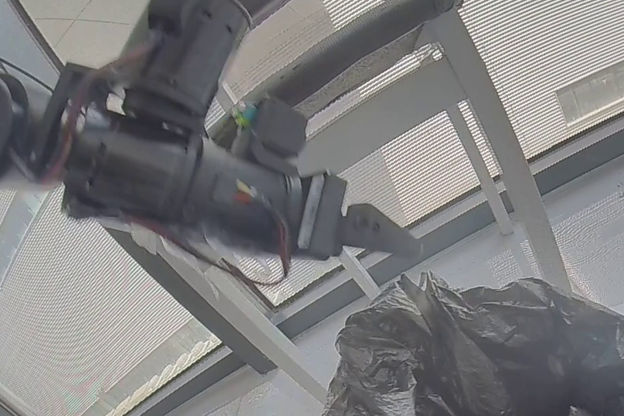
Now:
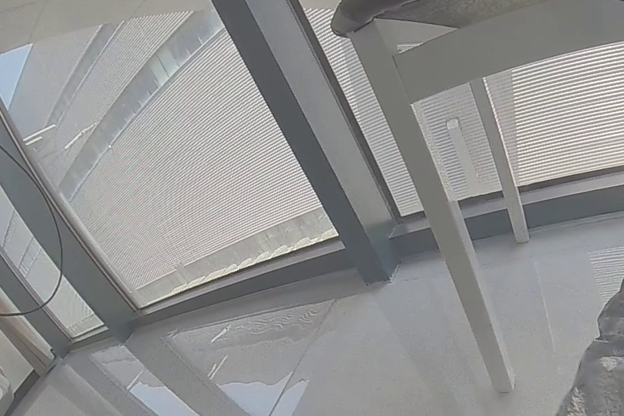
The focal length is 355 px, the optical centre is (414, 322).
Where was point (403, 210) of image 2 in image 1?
[275, 300]
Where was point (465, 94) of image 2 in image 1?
hidden
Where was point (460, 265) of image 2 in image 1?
[292, 363]
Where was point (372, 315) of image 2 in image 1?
[272, 402]
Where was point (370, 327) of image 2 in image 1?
[272, 414]
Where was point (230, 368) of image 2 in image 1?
out of view
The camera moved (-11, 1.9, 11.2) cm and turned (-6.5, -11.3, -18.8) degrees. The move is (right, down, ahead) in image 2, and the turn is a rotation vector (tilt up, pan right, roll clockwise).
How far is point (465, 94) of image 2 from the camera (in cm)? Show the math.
Same point in image 1: hidden, so can't triangulate
Depth ≈ 64.7 cm
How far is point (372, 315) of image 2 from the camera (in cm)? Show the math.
Same point in image 1: (272, 402)
Lens distortion: too large to triangulate
Depth ≈ 71.2 cm
